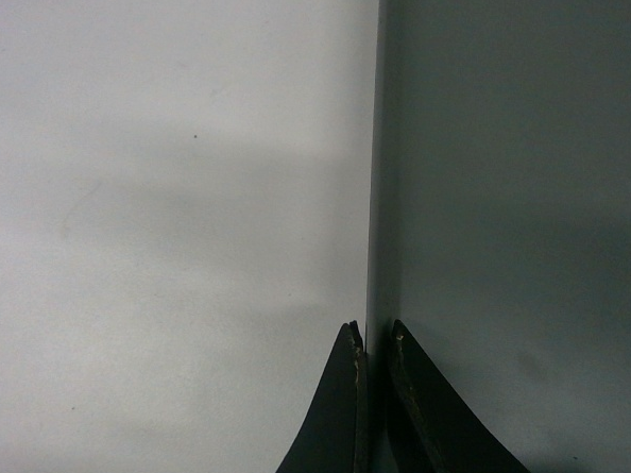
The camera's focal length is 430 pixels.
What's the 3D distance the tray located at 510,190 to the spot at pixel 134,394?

11.6 cm

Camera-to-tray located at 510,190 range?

11.0 cm

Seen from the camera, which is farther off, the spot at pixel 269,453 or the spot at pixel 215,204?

the spot at pixel 215,204

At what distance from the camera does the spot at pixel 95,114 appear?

14.0 cm

